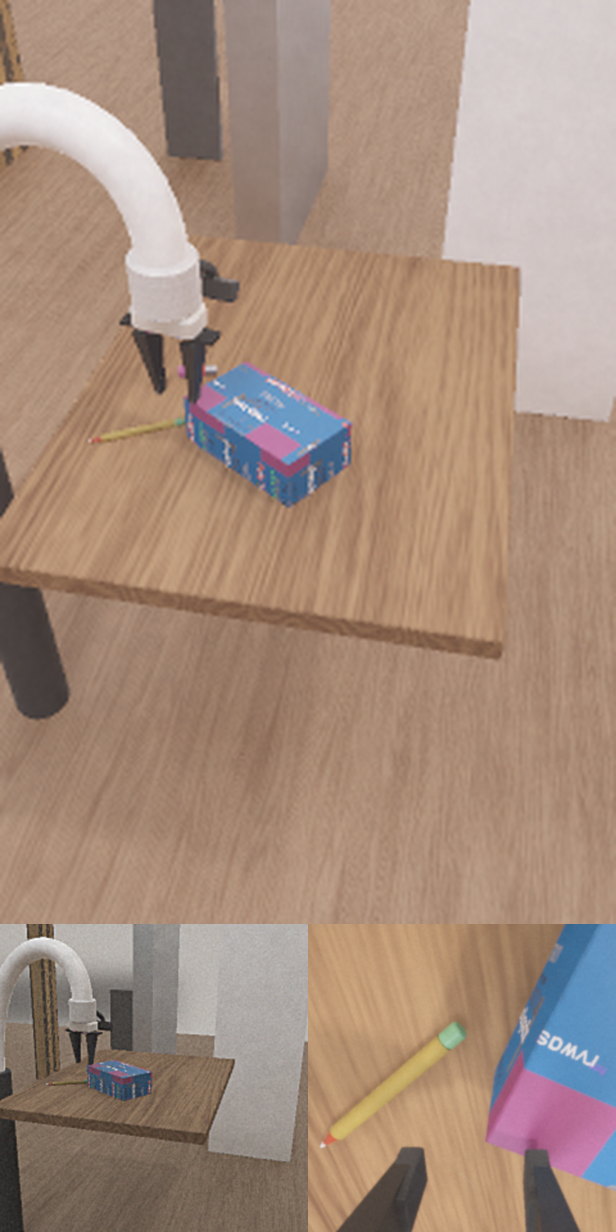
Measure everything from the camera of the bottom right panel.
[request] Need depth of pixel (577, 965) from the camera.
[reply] 3 in
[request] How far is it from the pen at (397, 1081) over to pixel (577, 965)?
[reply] 5 in
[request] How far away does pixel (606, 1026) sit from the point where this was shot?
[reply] 3 in
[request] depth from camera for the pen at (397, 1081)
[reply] 7 in
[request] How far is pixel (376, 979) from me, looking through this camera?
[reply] 6 in
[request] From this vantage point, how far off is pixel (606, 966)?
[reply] 3 in
